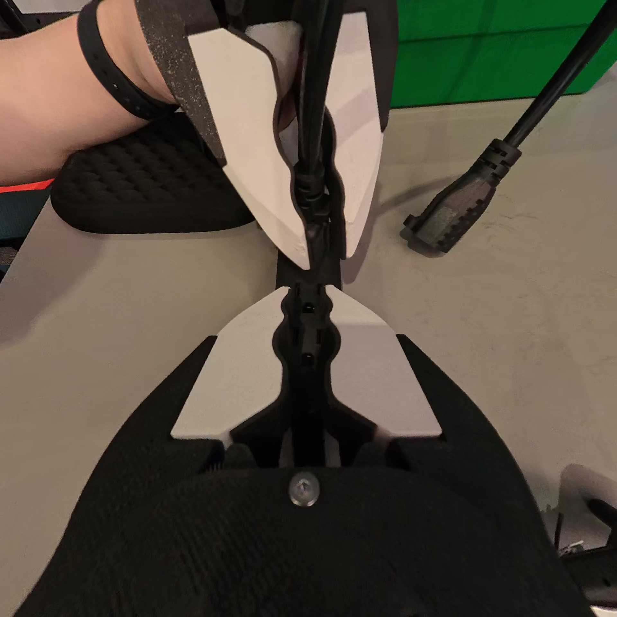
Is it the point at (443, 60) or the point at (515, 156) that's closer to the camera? The point at (515, 156).
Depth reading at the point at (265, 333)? 9.8 cm.
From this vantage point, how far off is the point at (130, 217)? 19.2 cm.
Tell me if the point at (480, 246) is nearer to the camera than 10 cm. No.
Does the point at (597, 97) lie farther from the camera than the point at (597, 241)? Yes.
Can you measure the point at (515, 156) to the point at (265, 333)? 16.0 cm.
